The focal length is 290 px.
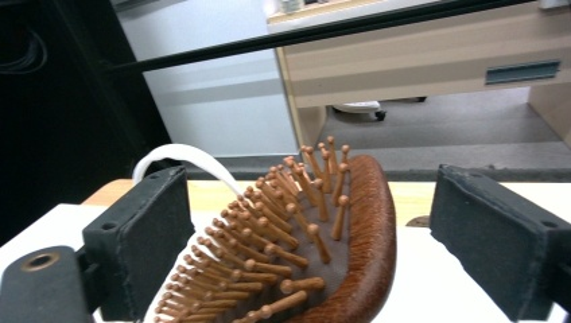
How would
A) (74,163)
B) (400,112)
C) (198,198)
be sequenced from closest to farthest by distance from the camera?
(198,198), (74,163), (400,112)

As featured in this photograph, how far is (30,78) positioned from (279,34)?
99.4cm

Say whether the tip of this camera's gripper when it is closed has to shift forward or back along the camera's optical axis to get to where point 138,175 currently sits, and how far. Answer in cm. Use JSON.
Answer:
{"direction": "forward", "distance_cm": 7.4}

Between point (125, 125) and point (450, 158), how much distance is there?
151.3 centimetres

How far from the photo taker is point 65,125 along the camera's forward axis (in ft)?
4.08

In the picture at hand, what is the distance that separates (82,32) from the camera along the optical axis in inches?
45.78

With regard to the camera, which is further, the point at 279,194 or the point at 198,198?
the point at 198,198

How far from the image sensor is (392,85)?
48.59 inches

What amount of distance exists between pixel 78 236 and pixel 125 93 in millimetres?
1099

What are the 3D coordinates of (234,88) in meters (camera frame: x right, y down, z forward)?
(-0.237, -0.350, 1.400)

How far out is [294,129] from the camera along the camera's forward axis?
57.25 inches

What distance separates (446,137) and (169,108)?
1454 mm

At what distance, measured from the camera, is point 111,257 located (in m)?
0.07

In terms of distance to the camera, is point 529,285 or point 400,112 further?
point 400,112

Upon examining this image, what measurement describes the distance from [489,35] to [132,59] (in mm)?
1397

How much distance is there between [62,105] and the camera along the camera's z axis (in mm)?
1224

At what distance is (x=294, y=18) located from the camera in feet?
3.75

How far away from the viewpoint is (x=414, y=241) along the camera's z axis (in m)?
0.27

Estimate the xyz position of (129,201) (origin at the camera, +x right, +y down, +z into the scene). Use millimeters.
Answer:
(-41, 11, 78)

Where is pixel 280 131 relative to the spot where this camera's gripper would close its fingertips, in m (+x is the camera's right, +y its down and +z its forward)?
(-0.028, -0.158, 1.360)

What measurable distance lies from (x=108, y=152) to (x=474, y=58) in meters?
1.63

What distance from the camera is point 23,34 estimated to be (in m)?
1.10

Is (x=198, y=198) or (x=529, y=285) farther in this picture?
(x=198, y=198)

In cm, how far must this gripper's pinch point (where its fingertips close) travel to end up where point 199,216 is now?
29.1

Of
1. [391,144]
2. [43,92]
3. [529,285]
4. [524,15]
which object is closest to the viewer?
[529,285]

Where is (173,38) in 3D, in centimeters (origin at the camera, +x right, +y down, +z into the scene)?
(-52.0, -57.4, 135.7)

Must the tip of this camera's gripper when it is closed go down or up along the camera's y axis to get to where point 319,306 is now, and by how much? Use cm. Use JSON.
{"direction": "down", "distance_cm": 3.1}
